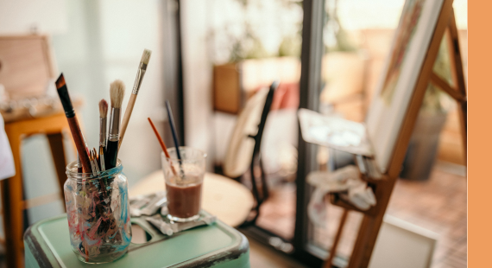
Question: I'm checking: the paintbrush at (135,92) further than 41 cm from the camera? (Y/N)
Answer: Y.

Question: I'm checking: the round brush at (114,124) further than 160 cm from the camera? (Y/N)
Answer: N.

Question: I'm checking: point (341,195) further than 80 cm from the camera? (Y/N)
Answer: Y.

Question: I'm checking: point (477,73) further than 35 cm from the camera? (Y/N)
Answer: Y.

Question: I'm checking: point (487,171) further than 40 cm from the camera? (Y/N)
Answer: Y.

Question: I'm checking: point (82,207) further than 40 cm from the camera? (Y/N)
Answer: Y.

